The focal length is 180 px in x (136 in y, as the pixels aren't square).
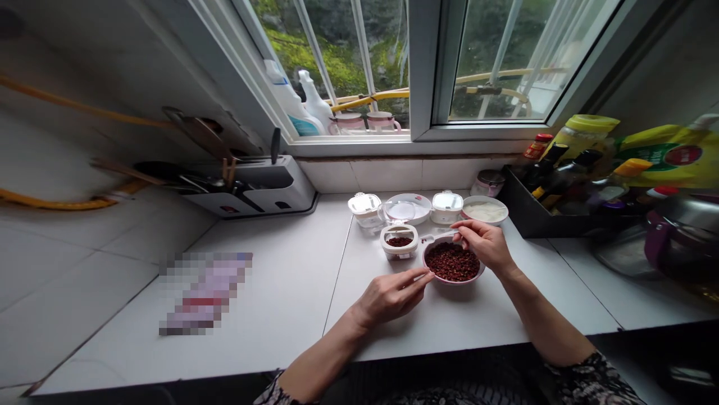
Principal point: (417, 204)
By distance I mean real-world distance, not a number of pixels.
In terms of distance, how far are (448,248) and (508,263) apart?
146 millimetres

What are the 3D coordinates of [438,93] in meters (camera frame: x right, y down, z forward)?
(0.047, -0.336, 0.404)

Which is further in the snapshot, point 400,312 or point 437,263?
point 437,263

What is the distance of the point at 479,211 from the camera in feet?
1.55

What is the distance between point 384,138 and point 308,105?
257 millimetres

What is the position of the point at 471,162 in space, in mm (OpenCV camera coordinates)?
(170, -175, 560)

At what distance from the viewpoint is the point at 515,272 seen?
25.6 cm

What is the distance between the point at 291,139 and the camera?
0.46 metres

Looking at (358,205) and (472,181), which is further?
(472,181)

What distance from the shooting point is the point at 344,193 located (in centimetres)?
58.7

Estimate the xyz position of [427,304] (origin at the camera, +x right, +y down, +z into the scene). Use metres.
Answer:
(0.016, 0.246, 0.323)

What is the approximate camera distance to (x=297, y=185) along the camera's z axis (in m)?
0.44

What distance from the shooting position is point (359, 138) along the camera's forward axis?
1.596 feet

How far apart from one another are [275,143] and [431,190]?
17.01 inches

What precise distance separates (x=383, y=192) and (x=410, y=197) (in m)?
0.14

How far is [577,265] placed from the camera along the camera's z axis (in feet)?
1.30

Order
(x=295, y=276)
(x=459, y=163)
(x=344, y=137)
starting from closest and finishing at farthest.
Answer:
(x=295, y=276) → (x=344, y=137) → (x=459, y=163)

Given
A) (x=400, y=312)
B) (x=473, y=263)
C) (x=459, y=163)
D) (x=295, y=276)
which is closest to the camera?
(x=400, y=312)

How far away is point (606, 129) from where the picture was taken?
37.0 centimetres

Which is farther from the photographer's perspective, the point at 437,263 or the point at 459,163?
the point at 459,163

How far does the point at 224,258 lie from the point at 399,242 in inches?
13.79

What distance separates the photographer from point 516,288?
25.7 cm

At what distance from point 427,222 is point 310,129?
47.7cm
